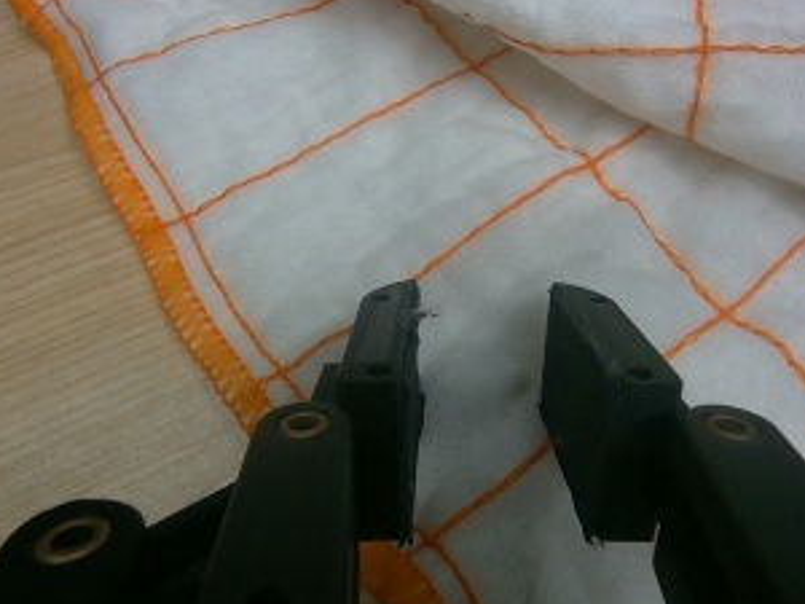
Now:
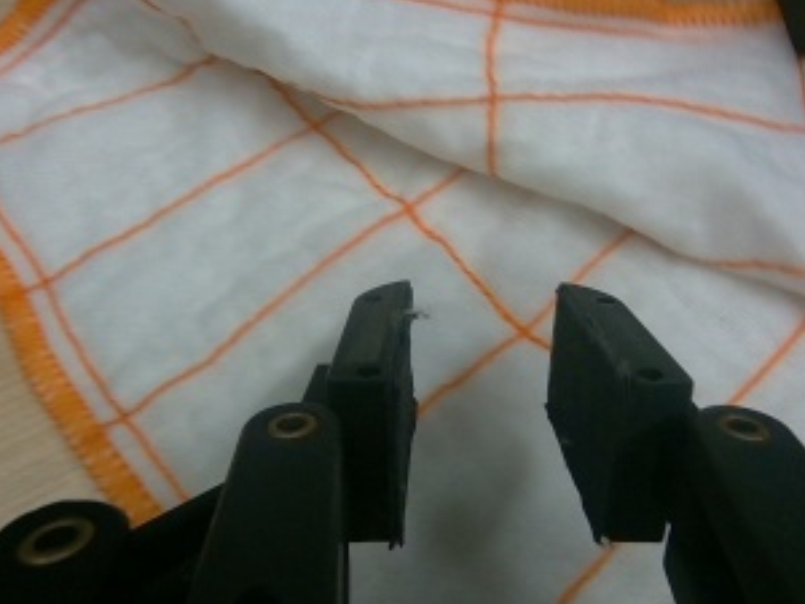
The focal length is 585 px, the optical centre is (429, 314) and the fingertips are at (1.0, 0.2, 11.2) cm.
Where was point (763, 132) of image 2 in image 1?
out of view
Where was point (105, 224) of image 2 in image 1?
[249, 158]
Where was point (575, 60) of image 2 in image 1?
out of view
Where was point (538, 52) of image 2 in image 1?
out of view
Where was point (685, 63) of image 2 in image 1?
out of view
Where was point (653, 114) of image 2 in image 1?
out of view
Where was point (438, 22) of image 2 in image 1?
out of view
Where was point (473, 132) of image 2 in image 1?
[676, 90]
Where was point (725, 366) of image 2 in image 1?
out of view
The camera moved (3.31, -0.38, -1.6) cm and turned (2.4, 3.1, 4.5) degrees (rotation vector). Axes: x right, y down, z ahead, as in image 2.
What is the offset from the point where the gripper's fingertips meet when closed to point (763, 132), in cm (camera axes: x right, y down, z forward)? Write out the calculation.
In image 1: out of view, so can't triangulate
Depth ≈ 15.1 cm
Right of the camera = (x − centre x) × depth ÷ focal length = (763 − 429) × 15.1 ÷ 585 = 8.6 cm
Down from the camera = (y − centre y) × depth ÷ focal length = (132 − 314) × 15.1 ÷ 585 = -4.7 cm
From the fingertips = (right, down, depth) − fingertips = (8.6, -4.7, 15.1) − (1.0, 0.2, 11.2) = (7.6, -4.9, 3.9) cm
Between the fingers? no
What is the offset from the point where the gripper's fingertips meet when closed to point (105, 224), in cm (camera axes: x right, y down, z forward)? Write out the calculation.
In image 1: (249, 158)
Lens distortion: small
Without the rotation = (249, 158) rotated by (-2.4, -3.1, -4.5) degrees = (205, 197)
Disparity in x = 205 − 105 = 100 px
Pixels from centre = 205 − 429 = -224 px
Depth = (focal length × move right − pixels from centre × move ahead) ÷ disparity = (585 × 3.31 − (-224) × (-1.6)) ÷ 100 = (1936.35 − 358.4) ÷ 100 = 1577.95 ÷ 100 = 15.8 cm
Right of the camera = (x − centre x) × depth ÷ focal length = (105 − 429) × 15.8 ÷ 585 = -8.8 cm
Down from the camera = (y − centre y) × depth ÷ focal length = (224 − 314) × 15.8 ÷ 585 = -2.4 cm
From the fingertips = (right, down, depth) − fingertips = (-8.8, -2.4, 15.8) − (1.0, 0.2, 11.2) = (-9.8, -2.6, 4.6) cm
Between the fingers? no
